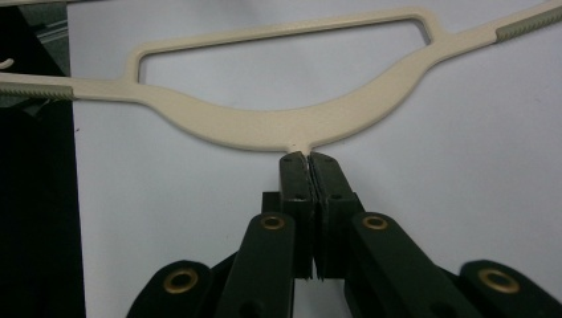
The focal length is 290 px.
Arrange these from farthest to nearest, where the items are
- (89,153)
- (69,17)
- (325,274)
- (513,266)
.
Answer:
(69,17)
(89,153)
(513,266)
(325,274)

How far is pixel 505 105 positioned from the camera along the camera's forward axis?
12.2 centimetres

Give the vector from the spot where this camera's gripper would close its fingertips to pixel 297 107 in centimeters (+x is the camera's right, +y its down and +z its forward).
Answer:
(-0.1, -2.9, 1.4)

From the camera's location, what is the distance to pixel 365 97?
125mm

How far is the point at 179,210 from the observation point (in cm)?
11.1

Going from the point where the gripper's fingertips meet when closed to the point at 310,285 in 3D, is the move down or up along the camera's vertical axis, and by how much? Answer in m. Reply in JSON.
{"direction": "down", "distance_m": 0.035}

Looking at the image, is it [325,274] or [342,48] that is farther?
[342,48]

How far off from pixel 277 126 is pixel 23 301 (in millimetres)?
113

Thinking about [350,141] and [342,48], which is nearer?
[350,141]

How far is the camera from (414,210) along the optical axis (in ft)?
0.35

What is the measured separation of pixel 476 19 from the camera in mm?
144

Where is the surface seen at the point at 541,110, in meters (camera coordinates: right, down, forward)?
(0.109, -0.020, 0.120)

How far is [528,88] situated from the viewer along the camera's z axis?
125 millimetres

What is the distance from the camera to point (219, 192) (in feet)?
0.34

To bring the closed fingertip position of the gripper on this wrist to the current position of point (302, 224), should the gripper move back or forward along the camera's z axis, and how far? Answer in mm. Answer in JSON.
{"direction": "back", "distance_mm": 42}

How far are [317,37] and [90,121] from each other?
0.12 m

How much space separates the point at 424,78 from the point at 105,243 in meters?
0.15

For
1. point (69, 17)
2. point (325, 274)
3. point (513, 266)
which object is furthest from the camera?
point (69, 17)

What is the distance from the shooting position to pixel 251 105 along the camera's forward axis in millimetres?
130

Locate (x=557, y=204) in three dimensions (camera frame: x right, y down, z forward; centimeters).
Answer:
(9.9, 1.6, 10.3)

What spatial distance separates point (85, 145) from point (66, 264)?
50 mm

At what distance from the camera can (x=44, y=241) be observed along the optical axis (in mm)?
112

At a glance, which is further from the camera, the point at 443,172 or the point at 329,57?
the point at 329,57

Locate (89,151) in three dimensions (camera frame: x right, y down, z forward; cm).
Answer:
(-8.3, -0.3, 12.5)

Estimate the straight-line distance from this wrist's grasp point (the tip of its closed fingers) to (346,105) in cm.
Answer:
3.4

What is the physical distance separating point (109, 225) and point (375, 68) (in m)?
0.13

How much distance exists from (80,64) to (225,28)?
0.08m
